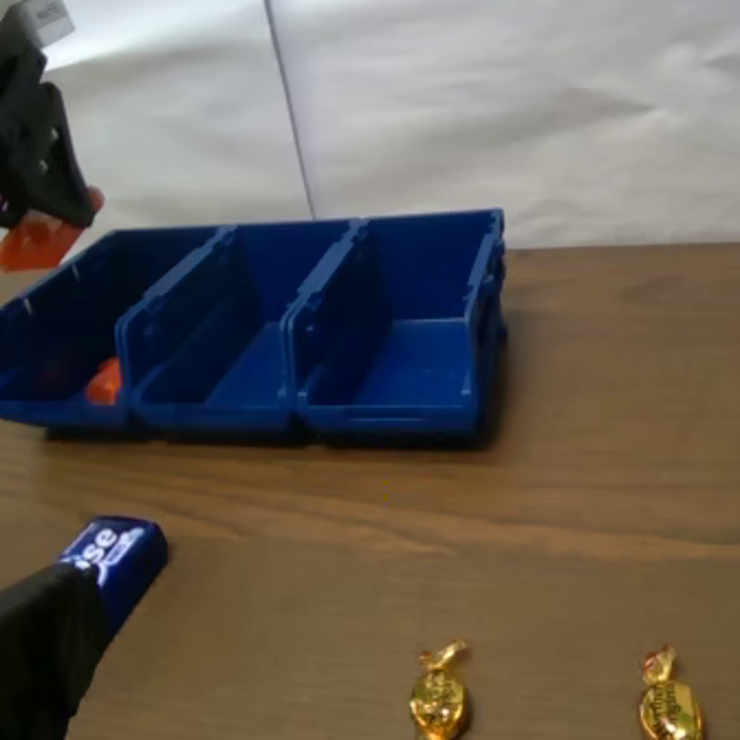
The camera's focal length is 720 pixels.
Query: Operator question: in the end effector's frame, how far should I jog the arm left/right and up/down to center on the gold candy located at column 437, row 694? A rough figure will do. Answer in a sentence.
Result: The in-plane displacement from the gripper axis to the gold candy located at column 437, row 694 amounts to 1 cm to the left and 16 cm down.
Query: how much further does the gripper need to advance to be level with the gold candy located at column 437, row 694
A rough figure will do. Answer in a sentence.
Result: Depth-wise, along the approach, the gold candy located at column 437, row 694 lies in front of the fingers by 10 cm.
